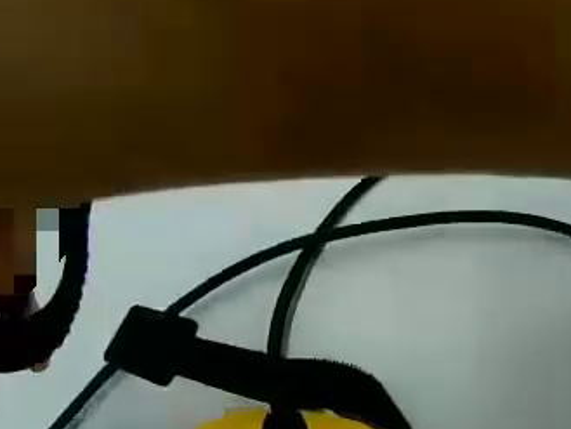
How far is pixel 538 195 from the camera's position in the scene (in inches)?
6.56

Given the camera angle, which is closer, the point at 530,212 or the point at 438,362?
the point at 438,362

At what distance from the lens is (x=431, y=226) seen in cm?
17.1

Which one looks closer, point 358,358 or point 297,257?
point 358,358

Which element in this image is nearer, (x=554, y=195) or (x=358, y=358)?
(x=358, y=358)

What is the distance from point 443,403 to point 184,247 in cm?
15.5

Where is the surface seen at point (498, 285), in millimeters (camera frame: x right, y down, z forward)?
(92, 29, 137)

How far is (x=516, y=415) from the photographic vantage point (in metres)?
0.096

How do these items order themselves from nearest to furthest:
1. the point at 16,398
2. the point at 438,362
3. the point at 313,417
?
1. the point at 313,417
2. the point at 438,362
3. the point at 16,398

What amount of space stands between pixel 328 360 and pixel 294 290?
0.040m

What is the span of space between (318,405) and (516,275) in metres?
0.102

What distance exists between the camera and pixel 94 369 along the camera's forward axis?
6.02 inches

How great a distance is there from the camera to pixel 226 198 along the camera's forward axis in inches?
8.92

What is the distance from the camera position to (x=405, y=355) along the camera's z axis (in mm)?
128

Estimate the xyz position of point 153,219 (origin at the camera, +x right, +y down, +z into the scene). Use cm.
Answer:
(-8.7, 0.3, 23.1)

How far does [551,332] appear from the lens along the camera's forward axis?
114 mm

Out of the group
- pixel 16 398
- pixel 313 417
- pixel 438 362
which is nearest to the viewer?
pixel 313 417

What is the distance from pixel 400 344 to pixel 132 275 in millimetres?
148

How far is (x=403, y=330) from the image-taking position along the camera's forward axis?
13.5 centimetres

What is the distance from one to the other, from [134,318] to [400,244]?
13.8 centimetres

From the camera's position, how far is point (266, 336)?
0.149 meters

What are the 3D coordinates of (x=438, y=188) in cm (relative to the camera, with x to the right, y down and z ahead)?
(8.4, -1.5, 18.9)

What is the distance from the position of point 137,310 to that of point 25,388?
0.285 ft
